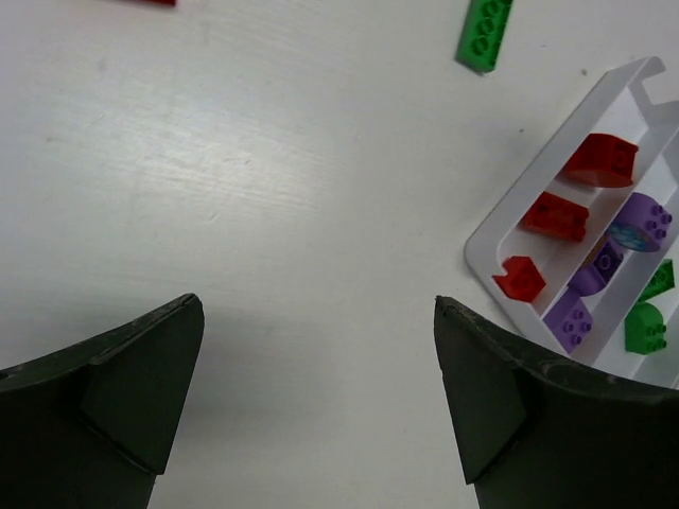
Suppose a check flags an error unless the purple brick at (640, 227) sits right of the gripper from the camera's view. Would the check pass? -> Yes
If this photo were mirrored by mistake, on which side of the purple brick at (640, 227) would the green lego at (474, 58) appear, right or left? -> Right
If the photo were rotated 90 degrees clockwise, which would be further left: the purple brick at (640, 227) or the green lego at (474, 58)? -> The purple brick
